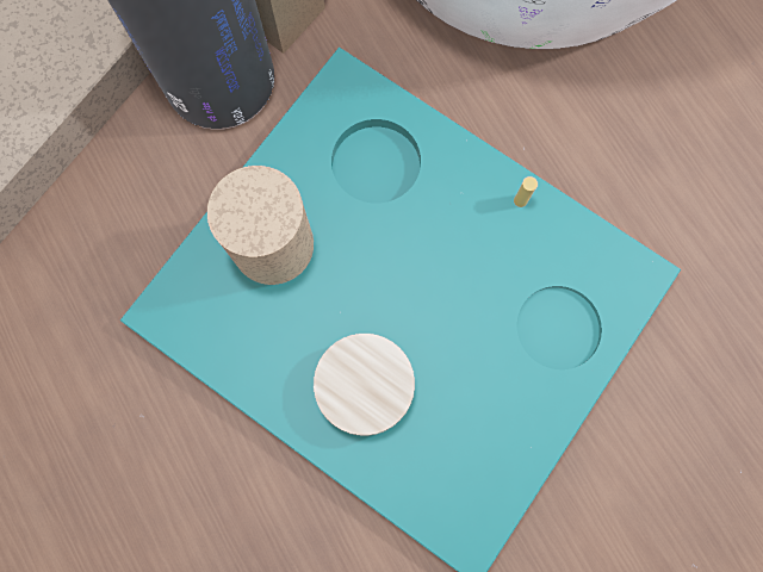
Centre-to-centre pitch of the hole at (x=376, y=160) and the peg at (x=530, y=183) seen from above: 69 mm
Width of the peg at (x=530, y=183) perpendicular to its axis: 6 mm
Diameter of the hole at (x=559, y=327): 37 mm
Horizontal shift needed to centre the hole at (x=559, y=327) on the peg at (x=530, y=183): 60 mm
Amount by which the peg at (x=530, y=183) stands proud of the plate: 22 mm
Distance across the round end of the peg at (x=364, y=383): 41 mm
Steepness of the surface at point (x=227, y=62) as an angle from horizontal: 90 degrees
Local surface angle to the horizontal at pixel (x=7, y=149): 0 degrees
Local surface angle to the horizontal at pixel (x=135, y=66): 90 degrees
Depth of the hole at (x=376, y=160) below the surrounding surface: 9 mm
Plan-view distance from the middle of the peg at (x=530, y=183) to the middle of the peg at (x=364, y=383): 110 mm
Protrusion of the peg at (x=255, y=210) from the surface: 48 mm
